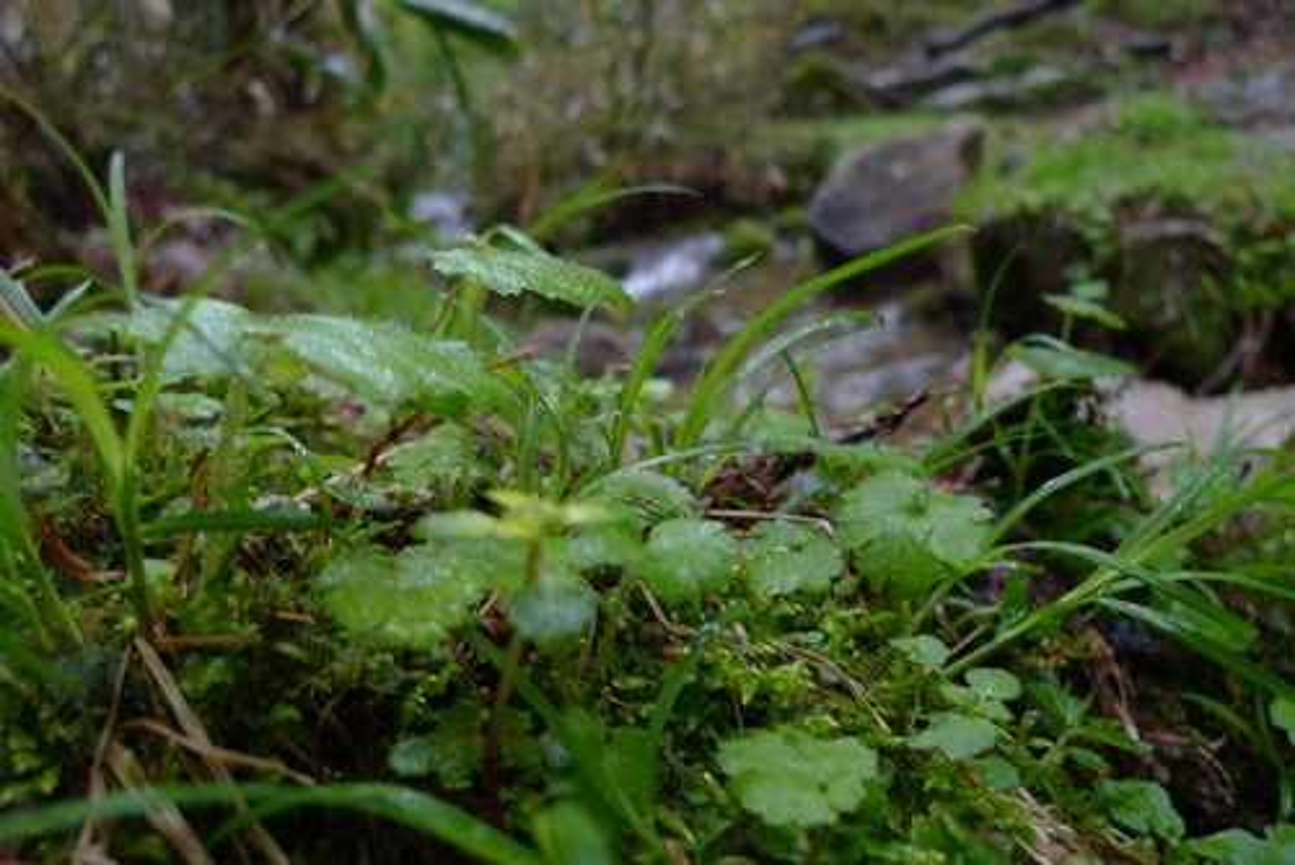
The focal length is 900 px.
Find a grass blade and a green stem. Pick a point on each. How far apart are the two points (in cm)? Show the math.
Grass blade: at (770, 317), depth ≈ 23.2 cm
Green stem: at (506, 692), depth ≈ 15.7 cm
Difference in the image plane ≈ 9.4 cm
Depth difference = 23.2 − 15.7 = 7.5 cm
Straight-line distance = √(difference in the image plane² + depth difference²) = √(9.4² + 7.5²) = 12.0 cm
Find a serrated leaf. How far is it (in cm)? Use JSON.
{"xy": [327, 356], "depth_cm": 15.5}
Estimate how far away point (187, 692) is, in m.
0.166
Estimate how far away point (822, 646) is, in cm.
21.8
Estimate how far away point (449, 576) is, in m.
0.163
